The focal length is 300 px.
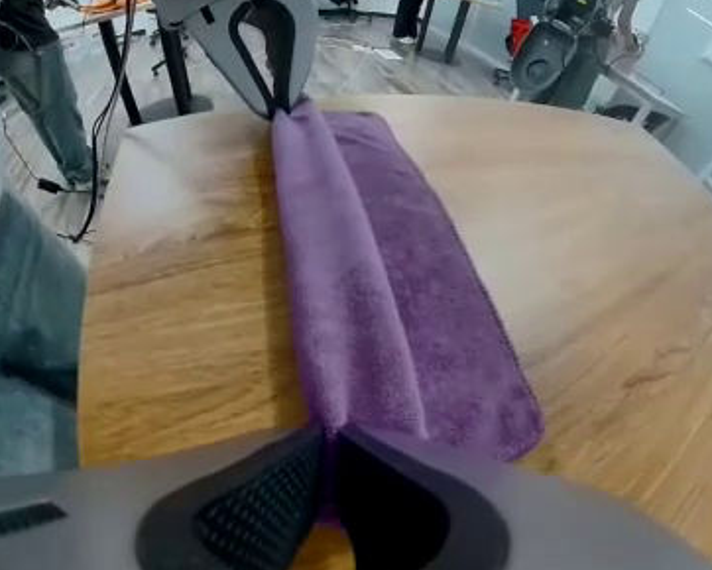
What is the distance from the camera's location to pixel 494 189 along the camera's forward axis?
0.229 m

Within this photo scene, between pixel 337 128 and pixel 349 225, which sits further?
pixel 337 128

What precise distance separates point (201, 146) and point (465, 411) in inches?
10.70

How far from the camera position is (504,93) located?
254.6 centimetres

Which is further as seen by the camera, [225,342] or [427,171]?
[427,171]

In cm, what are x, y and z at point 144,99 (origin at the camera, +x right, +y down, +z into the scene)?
(-162.5, -145.1, 173.6)

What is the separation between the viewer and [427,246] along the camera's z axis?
18.0cm

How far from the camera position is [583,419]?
0.435ft

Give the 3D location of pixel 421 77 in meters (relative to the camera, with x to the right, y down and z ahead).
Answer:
(0.634, -1.921, 2.384)

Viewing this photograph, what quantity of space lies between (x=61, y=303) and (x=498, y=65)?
4.352 metres

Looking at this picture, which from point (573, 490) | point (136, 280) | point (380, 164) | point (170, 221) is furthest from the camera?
point (380, 164)

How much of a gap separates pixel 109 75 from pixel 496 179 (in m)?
3.681

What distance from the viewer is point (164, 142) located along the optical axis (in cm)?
21.8

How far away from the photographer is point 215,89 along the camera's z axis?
6.170ft

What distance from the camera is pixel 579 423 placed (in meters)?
0.132

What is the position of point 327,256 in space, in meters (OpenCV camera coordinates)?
(-0.015, -0.015, 0.155)

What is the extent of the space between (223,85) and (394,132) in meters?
2.452

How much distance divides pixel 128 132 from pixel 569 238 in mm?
413

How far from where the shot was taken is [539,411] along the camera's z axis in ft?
0.434

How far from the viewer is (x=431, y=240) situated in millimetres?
183

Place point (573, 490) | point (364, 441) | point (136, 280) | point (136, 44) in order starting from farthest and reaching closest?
point (136, 44)
point (136, 280)
point (364, 441)
point (573, 490)

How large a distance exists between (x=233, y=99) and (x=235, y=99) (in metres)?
0.014
